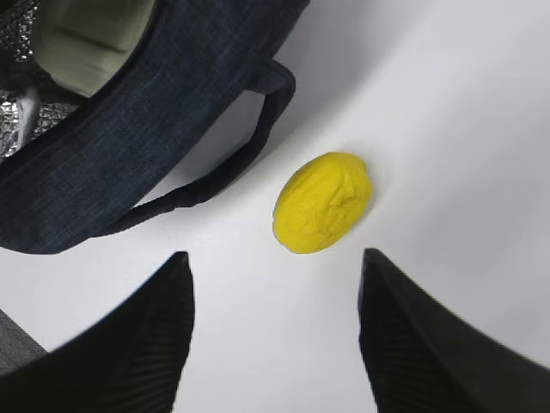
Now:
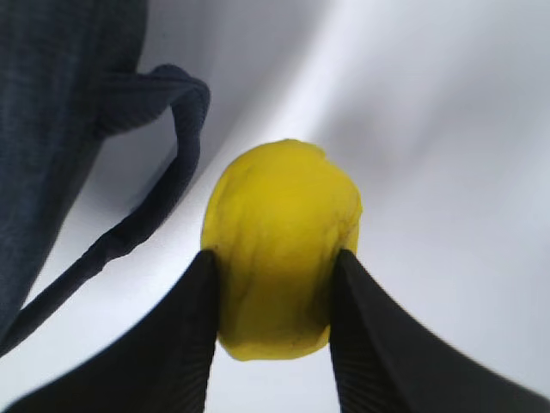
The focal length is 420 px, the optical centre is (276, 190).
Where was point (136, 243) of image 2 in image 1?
[196, 203]
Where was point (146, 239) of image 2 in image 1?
[204, 204]
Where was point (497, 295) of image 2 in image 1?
[469, 313]
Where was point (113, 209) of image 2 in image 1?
[183, 177]
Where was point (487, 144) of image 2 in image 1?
[482, 189]
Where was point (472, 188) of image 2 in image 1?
[464, 220]
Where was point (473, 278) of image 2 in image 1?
[453, 294]
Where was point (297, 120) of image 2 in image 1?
[342, 139]
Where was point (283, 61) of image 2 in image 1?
[342, 95]
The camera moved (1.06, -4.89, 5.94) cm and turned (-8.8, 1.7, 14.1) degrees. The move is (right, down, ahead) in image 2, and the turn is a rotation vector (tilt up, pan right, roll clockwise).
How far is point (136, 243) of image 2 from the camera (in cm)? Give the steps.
Match in image 1: (196, 203)
Lens distortion: small
With the camera's turn undone = (196, 203) rotated by (8.8, -1.7, -14.1) degrees = (181, 160)
Parallax in y = 160 − 243 = -83 px
Pixels from centre = 160 − 190 = -30 px
Depth = (focal length × move down − pixels from centre × move ahead) ÷ parallax = (420 × (-4.89) − (-30) × 5.94) ÷ (-83) = (-2053.8 − (-178.2)) ÷ (-83) = -1875.6 ÷ (-83) = 22.6 cm
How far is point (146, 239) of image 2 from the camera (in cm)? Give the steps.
Match in image 1: (204, 204)
Lens distortion: small
With the camera's turn undone = (204, 204) rotated by (8.8, -1.7, -14.1) degrees = (189, 159)
Parallax in y = 159 − 239 = -80 px
Pixels from centre = 159 − 190 = -31 px
Depth = (focal length × move down − pixels from centre × move ahead) ÷ parallax = (420 × (-4.89) − (-31) × 5.94) ÷ (-80) = (-2053.8 − (-184.14)) ÷ (-80) = -1869.66 ÷ (-80) = 23.4 cm
